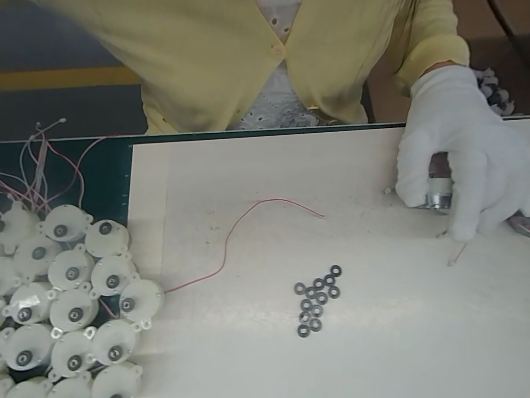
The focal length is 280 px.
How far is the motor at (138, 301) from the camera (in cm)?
23.6
